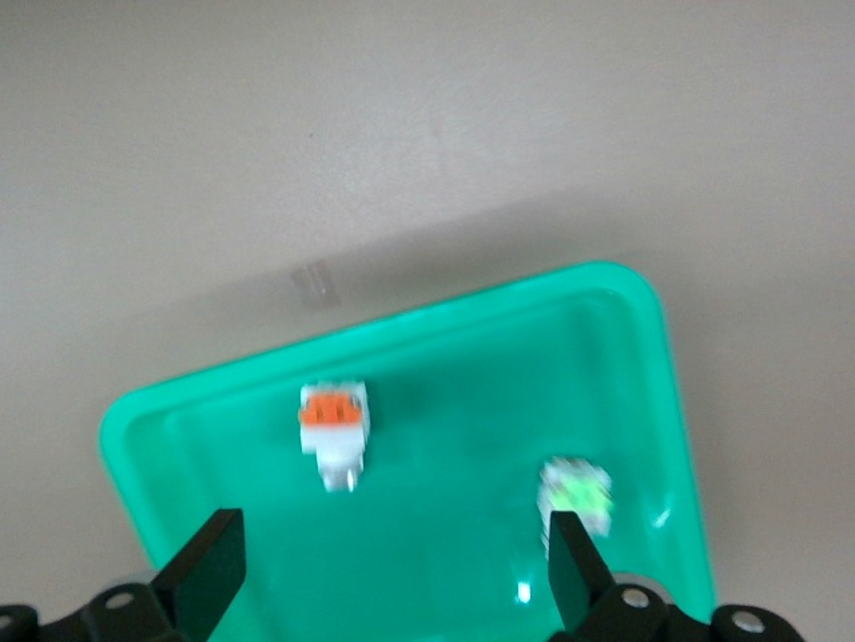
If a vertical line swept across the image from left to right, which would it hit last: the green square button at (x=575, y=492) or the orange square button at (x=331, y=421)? The green square button
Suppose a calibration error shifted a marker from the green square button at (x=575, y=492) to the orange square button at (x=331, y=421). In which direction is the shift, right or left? Left
